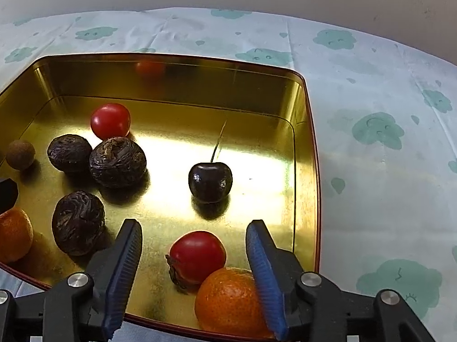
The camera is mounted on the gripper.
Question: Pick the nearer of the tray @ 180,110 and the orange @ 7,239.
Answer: the orange

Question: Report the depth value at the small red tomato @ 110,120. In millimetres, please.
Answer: 198 millimetres

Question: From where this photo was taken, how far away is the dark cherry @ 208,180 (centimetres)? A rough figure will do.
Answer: 17 centimetres

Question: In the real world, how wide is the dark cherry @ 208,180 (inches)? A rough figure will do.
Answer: 1 inch

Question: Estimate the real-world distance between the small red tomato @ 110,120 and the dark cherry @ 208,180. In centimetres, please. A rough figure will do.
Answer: 9 centimetres

